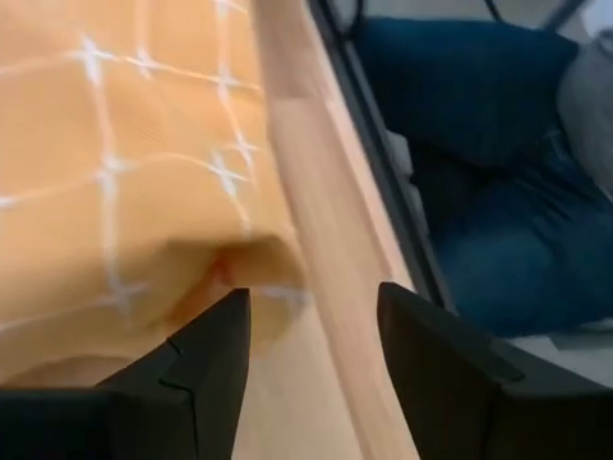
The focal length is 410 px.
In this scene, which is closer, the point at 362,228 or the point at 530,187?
the point at 362,228

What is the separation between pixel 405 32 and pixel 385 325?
0.69 meters

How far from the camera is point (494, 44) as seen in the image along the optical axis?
632 millimetres

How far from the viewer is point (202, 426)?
0.07 meters

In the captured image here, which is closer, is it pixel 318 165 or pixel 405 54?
pixel 318 165

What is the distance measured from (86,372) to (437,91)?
0.65 m

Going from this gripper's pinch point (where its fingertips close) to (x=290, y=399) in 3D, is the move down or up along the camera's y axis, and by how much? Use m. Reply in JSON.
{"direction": "down", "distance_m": 0.046}

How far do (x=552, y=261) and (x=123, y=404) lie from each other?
629 millimetres

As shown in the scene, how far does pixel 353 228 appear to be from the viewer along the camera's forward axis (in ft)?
0.67

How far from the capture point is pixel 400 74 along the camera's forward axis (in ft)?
2.23

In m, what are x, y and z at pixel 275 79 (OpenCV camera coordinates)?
(-0.017, -0.078, 0.214)

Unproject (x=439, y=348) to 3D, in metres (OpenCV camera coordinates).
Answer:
(0.023, 0.021, 0.074)

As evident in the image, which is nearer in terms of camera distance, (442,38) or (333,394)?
(333,394)

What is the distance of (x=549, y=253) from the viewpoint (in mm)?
566

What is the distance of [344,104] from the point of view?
22.5cm

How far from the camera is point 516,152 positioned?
0.61 metres

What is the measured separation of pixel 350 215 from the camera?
20.7 centimetres

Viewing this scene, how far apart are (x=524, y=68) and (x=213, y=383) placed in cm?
68.1

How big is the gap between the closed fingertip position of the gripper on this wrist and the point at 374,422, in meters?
0.10

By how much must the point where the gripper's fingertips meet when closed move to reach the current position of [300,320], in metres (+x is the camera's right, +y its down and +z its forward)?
(-0.004, 0.018, 0.066)

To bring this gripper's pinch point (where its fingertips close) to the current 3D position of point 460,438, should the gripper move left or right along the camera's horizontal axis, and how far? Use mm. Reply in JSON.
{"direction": "right", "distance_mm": 24}

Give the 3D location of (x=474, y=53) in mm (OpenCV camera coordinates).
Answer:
(248, -263, 637)

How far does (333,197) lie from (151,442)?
16.9 cm

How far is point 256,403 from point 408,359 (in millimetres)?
88

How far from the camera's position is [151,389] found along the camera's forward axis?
5.4 cm

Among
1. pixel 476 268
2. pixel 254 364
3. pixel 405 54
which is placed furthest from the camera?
pixel 405 54

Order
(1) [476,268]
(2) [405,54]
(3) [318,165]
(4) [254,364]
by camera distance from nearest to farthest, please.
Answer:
1. (4) [254,364]
2. (3) [318,165]
3. (1) [476,268]
4. (2) [405,54]
